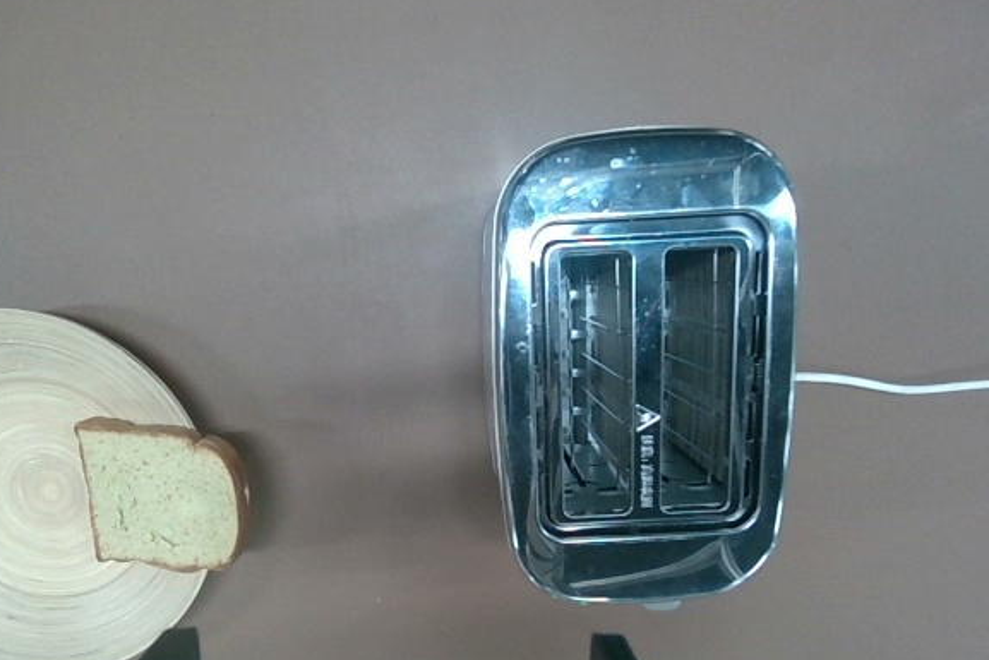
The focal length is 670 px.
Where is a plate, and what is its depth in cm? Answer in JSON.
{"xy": [0, 583], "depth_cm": 56.1}
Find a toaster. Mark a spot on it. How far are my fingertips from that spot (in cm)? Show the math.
Where the fingertips would meet: pixel (401, 648), depth ≈ 16.4 cm
Toaster: pixel (643, 263), depth ≈ 33.2 cm
Ahead = object depth - fingertip depth = 33.2 - 16.4 = 16.8 cm
Right of the fingertips ≈ 11.1 cm
Down from the fingertips ≈ -13.2 cm
Distance = √(ahead² + right² + down²) = √(16.8² + 11.1² + (-13.2)²) = 24.1 cm
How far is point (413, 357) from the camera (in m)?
0.53
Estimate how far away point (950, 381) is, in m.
0.52
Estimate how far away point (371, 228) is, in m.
0.51
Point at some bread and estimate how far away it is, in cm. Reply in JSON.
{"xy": [163, 486], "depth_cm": 50.0}
